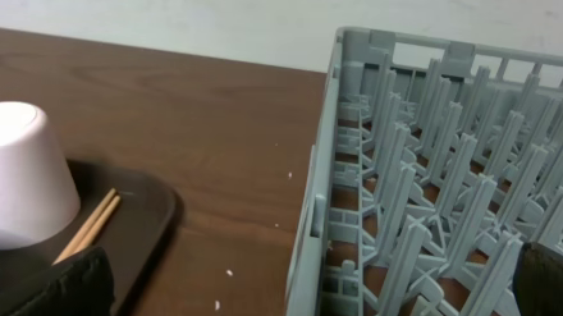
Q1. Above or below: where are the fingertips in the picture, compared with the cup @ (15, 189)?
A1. The fingertips appear below the cup @ (15, 189) in the picture.

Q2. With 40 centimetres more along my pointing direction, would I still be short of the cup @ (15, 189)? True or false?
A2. false

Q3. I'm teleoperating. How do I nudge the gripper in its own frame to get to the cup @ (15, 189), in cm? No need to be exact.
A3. It's 19 centimetres left, 8 centimetres down and 16 centimetres forward.

